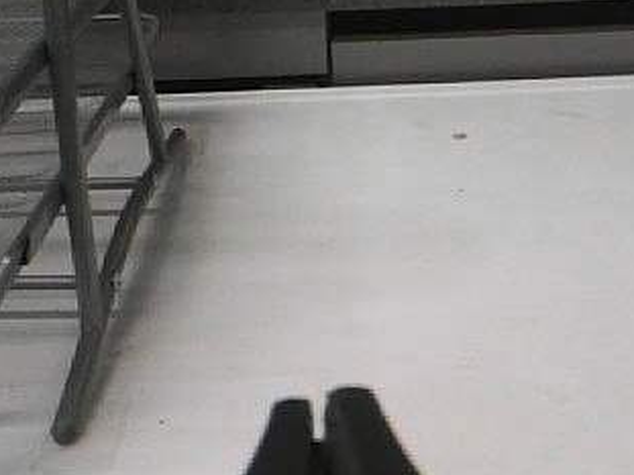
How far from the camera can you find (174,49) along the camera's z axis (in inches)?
27.25

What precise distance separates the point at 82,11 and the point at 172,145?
161 millimetres

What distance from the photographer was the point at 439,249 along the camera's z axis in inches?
19.82

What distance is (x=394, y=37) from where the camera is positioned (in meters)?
0.681

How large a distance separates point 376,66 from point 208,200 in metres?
0.190

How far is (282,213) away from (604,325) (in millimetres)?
184

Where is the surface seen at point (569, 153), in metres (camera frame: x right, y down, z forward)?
(0.148, -0.049, 0.587)

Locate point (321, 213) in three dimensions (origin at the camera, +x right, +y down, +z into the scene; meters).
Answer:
(0.002, -0.013, 0.541)

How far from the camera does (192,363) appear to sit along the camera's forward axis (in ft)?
1.420

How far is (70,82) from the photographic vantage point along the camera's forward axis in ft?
1.328

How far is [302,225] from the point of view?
53.1 centimetres

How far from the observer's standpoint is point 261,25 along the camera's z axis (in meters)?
0.678

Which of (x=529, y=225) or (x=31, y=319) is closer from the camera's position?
(x=31, y=319)

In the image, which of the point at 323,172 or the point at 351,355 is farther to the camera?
the point at 323,172

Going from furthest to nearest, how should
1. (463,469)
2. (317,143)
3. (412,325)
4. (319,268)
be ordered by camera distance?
(317,143), (319,268), (412,325), (463,469)

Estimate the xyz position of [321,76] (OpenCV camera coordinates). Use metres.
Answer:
(0.003, -0.112, 0.696)

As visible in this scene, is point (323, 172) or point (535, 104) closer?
point (323, 172)

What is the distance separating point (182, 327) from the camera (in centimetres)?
45.5

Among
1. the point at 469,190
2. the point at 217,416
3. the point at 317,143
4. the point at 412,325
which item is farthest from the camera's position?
the point at 317,143

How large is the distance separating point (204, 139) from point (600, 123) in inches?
9.69

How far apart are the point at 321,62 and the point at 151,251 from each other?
234 mm

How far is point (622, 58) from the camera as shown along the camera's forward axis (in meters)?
0.675

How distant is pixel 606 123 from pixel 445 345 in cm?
25.1
